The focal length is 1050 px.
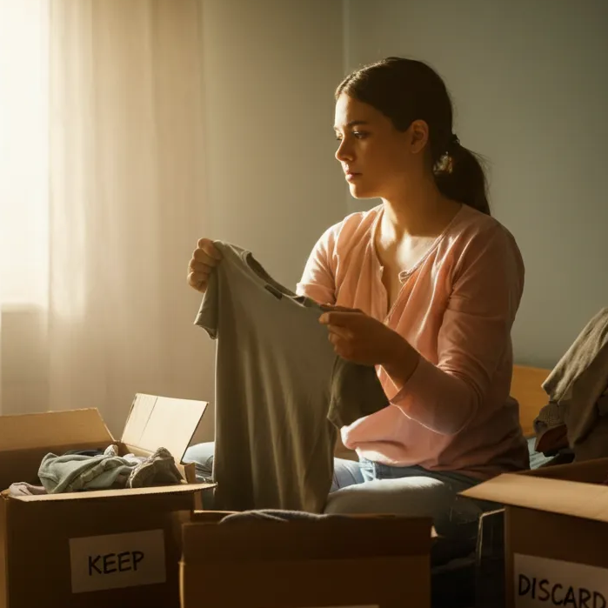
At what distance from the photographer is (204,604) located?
1204 mm

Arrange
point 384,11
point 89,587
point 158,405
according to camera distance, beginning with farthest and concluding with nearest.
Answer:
point 384,11 > point 158,405 > point 89,587

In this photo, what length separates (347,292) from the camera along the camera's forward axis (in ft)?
6.72

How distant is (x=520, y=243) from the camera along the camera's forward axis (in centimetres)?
265

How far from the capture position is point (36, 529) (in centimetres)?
151

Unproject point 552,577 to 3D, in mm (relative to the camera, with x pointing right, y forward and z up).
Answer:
(314, 1297, -346)

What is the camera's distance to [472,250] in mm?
1808

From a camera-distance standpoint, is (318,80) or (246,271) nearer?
(246,271)

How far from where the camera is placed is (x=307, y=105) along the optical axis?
337 cm

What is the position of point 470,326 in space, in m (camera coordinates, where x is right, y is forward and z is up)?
(0.28, 1.73, -0.04)

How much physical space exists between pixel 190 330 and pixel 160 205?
37 cm

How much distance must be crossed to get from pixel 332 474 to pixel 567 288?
3.55ft

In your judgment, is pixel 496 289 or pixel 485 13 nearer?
pixel 496 289

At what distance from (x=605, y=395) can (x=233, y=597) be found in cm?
86

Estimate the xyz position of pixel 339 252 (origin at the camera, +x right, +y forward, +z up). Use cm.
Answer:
(7, 211, 10)

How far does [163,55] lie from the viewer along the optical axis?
121 inches

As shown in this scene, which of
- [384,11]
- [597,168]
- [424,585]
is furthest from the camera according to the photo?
[384,11]

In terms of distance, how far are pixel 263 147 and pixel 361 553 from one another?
2.24 meters

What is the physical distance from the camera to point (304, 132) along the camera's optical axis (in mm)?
3367

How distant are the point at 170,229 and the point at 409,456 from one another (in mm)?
1477

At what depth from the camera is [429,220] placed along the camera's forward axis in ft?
6.43

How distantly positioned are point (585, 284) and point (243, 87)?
4.44ft
